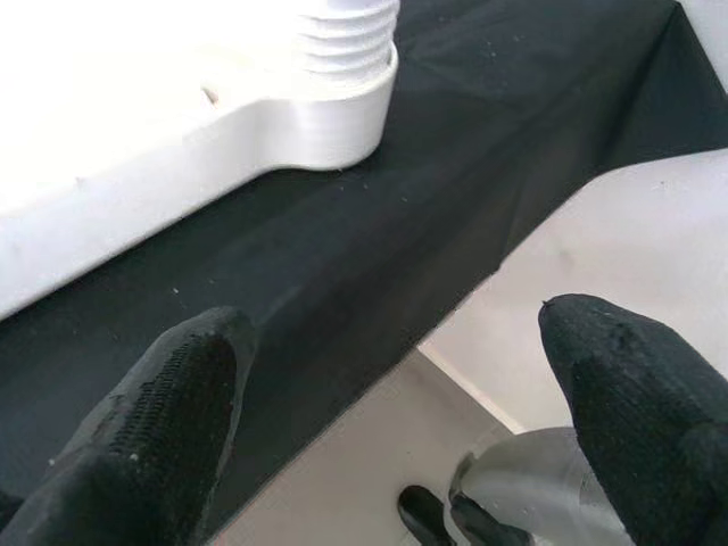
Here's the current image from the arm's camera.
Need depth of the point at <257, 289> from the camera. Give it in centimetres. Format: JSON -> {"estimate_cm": 17.8}
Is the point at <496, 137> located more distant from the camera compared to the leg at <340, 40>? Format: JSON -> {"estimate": true}
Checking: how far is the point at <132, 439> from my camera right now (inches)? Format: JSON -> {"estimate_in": 2.4}
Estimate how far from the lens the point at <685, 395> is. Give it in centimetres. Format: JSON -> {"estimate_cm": 6.4}
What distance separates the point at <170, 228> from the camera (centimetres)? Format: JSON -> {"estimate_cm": 19.0}
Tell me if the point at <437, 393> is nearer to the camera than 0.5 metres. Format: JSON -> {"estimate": false}
